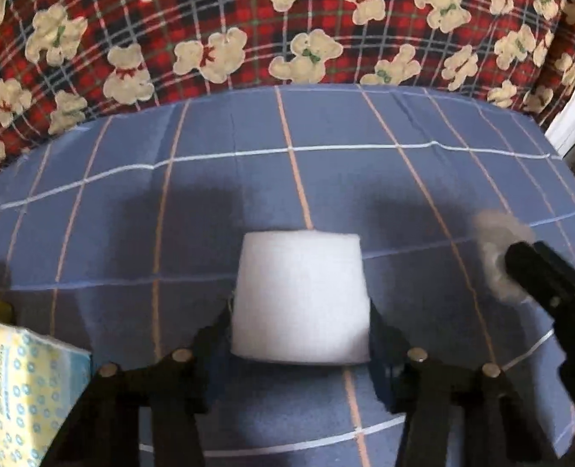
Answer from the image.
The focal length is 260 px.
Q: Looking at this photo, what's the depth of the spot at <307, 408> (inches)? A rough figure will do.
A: 4 inches.
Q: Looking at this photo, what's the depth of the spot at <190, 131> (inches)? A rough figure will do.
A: 8 inches.
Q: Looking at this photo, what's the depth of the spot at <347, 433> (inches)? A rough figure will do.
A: 4 inches.
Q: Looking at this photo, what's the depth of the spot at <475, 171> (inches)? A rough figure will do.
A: 7 inches.
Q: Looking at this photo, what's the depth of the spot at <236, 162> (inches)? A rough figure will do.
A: 7 inches.
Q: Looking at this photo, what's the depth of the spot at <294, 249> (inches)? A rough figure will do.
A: 4 inches.
